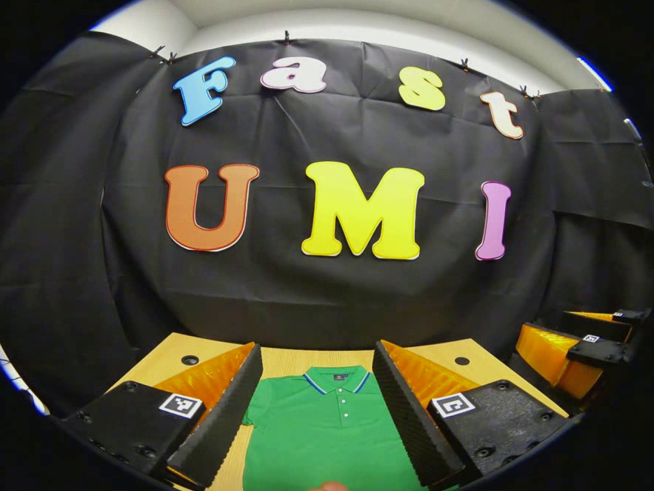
The surface at (245, 80) has a depth from the camera of 0.64 m.
Between the surface at (309, 386) and the surface at (201, 204), the more distant from the lens is the surface at (201, 204).
Relative to the camera, the surface at (194, 116) sits at a depth of 0.63 m.
